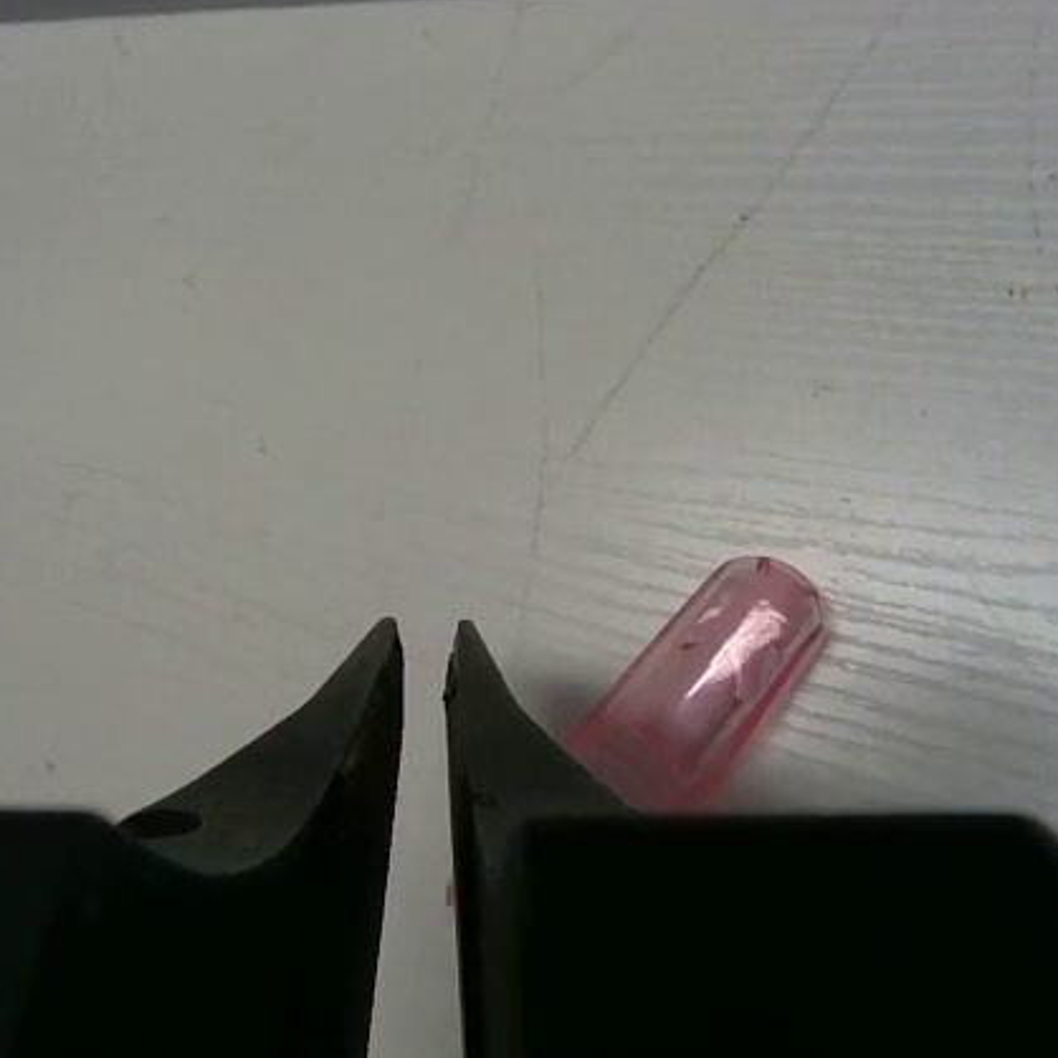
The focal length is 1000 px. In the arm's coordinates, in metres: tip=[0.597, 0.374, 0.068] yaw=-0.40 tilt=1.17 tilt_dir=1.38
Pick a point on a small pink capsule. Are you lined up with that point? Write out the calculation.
Small pink capsule: at (664, 735)
Going straight down, the gripper lands at: (535, 673)
Error right in the image ≈ 0.026 m
Error up in the image ≈ -0.012 m
Image right, in the arm's axes = (cos(yaw), sin(yaw)) = (cos(-0.40), sin(-0.40)) = (0.921, -0.389)
Image up, in the arm's axes = (-sin(yaw), cos(yaw)) = (0.389, 0.921)
Move = error right × image right + error up × image up = 0.026 × (0.921, -0.389) + (-0.012) × (0.389, 0.921) = (0.019, -0.021) m
Goal = tip + move = (0.597, 0.374) + (0.019, -0.021) = (0.616, 0.353) m
Distance to move = √(0.019² + (-0.021)²) = 0.028 m
Lined up (within 0.02 m)? 0.028 ≥ 0.02, so no
